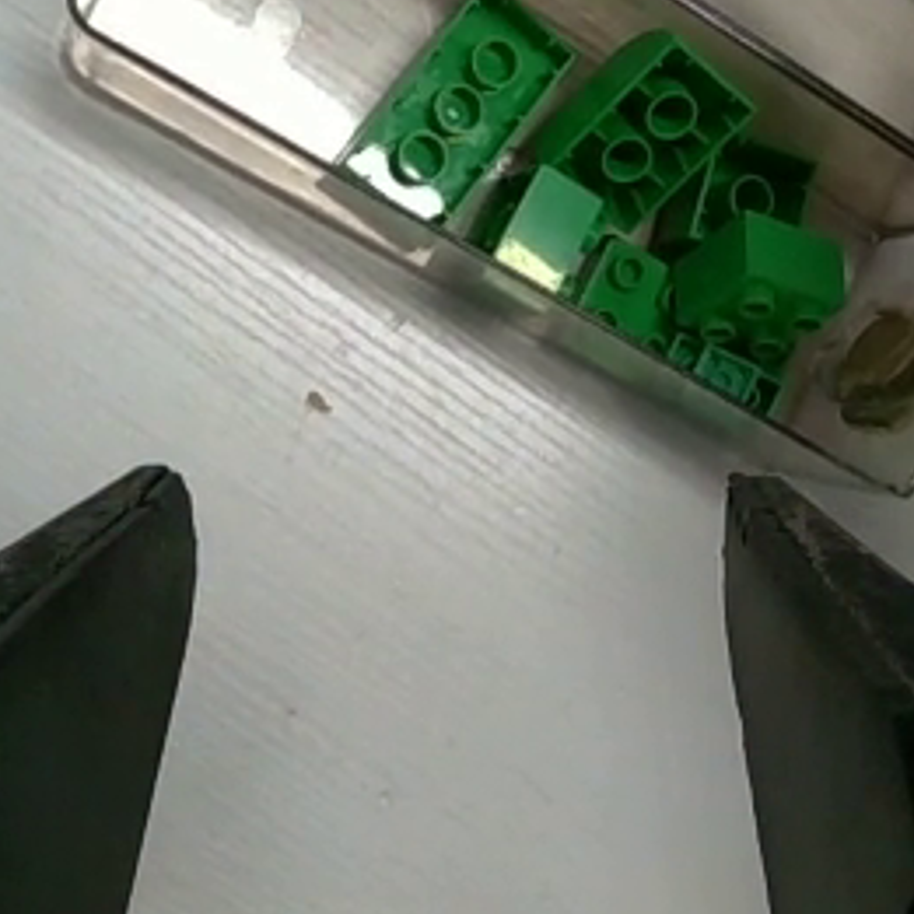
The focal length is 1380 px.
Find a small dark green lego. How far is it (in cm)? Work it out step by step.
Pixel: (495, 64)
Edges: (390, 193), (532, 15)
Size in pixels = √((532 - 390)² + (193 - 15)²) = 228 px
True size ≈ 6.1 cm
Depth = focal length · true size / size in pixels = 1380 · 6.1 / 228 = 36.9 cm
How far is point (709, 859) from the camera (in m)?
0.391
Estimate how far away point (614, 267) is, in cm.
36.4
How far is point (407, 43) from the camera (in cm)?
36.3
